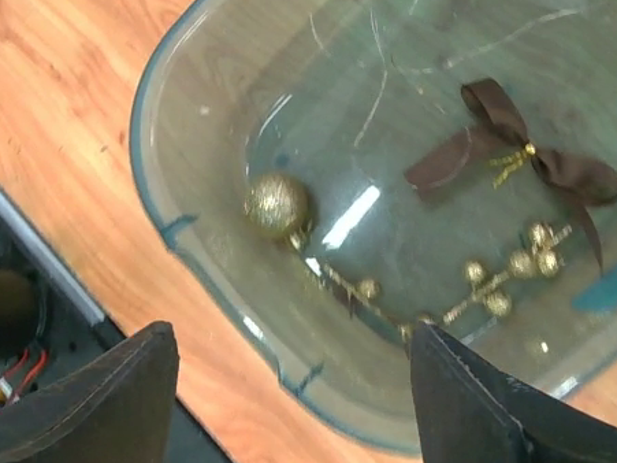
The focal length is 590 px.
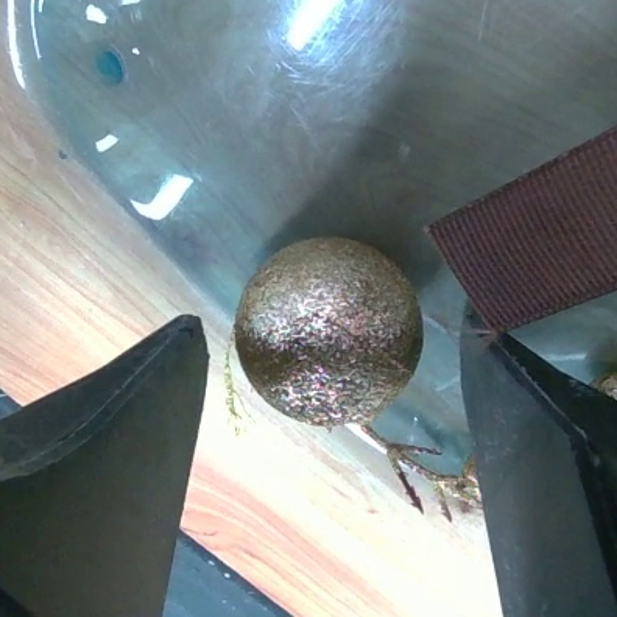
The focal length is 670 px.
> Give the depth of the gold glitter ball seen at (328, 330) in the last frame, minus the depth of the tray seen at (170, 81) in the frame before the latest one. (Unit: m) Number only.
-0.165
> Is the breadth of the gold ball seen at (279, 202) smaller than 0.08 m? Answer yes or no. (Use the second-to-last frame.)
yes
